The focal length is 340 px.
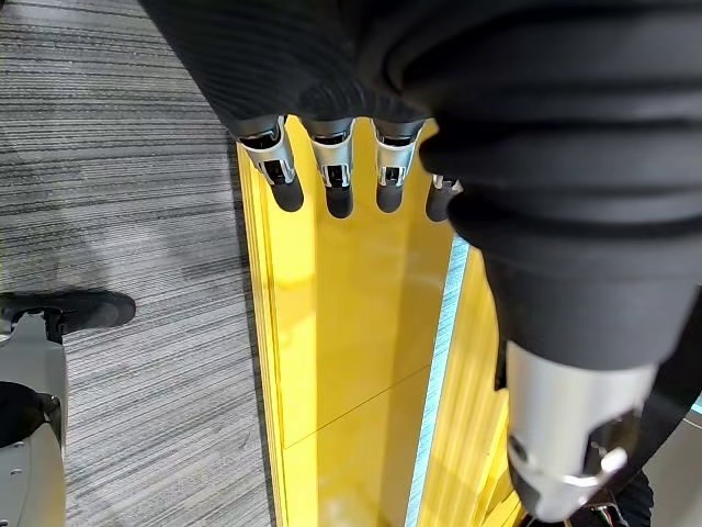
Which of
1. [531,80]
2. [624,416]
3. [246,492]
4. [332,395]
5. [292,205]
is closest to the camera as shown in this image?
[531,80]

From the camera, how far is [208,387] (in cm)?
67.9

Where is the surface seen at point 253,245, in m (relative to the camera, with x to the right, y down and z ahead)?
(-0.154, -0.055, 0.503)

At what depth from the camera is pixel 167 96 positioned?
19.52 inches

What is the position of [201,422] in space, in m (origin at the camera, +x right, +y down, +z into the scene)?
(-0.317, 0.280, 0.694)

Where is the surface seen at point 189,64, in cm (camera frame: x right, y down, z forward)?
(-3.8, -4.9, 7.7)

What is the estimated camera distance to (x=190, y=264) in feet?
1.920

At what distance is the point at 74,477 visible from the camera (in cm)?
58.2

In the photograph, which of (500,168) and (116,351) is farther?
(116,351)

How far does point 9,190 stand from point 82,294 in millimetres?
161

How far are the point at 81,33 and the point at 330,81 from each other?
0.563 meters

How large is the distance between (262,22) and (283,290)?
19.25 inches

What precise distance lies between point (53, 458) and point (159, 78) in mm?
481

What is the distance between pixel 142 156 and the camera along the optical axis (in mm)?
503

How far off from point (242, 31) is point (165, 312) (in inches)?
24.28

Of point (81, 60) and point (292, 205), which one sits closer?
point (292, 205)

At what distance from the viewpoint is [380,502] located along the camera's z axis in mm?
960

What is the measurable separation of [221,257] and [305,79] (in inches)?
22.91

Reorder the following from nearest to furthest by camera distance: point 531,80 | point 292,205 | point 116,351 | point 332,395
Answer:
1. point 531,80
2. point 292,205
3. point 116,351
4. point 332,395

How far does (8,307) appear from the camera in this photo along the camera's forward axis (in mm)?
474

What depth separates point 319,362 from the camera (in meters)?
0.630

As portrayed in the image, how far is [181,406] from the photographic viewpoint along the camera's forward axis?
0.657 meters

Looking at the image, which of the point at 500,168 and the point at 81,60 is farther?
the point at 81,60
